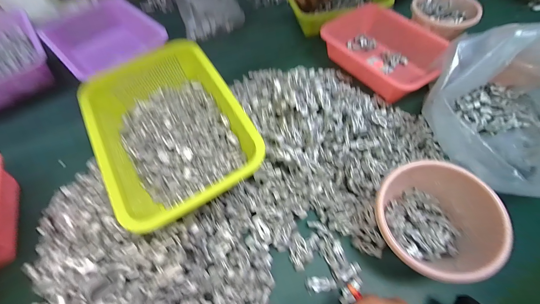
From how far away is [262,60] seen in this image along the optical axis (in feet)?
2.122

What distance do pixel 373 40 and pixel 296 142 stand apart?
0.426 metres

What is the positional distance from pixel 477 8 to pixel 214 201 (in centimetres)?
73.8

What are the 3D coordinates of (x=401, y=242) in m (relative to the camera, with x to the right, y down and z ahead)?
(0.195, 0.134, 0.347)

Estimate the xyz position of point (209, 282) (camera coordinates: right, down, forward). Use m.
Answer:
(-0.087, 0.187, 0.338)

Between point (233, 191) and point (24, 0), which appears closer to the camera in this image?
point (233, 191)

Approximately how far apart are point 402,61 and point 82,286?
75.1 cm

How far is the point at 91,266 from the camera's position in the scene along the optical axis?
0.323 metres

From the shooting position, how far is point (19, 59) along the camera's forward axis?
566mm

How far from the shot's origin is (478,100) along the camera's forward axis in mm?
446

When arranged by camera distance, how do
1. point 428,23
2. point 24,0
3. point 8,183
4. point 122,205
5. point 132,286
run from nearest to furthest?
point 122,205
point 132,286
point 8,183
point 428,23
point 24,0

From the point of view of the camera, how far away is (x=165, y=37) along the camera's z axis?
573mm

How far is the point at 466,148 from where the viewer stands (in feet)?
1.226

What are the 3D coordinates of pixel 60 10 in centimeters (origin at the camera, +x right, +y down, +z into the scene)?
(-104.5, -70.3, 117.0)

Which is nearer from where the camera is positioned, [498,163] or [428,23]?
[498,163]

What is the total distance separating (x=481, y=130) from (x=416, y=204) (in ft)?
0.632

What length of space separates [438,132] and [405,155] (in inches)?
2.55

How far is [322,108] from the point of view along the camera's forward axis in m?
0.379

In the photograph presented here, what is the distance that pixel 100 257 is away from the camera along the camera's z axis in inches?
12.93

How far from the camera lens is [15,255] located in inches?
15.12

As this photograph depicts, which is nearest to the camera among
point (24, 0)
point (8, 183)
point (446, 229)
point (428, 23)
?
point (446, 229)

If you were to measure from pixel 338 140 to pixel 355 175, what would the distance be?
0.224 ft

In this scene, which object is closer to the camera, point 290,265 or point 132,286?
point 132,286
